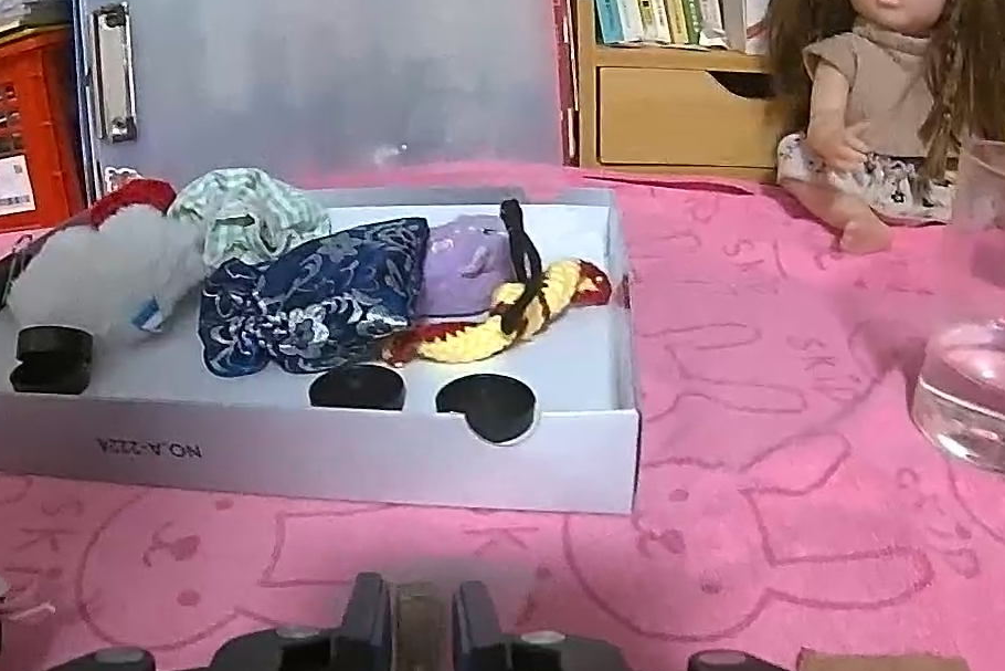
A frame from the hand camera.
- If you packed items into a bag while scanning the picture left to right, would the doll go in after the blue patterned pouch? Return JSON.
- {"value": "yes"}
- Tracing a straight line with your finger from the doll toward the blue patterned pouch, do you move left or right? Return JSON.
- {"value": "left"}
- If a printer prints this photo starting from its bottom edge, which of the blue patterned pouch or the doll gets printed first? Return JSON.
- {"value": "the blue patterned pouch"}
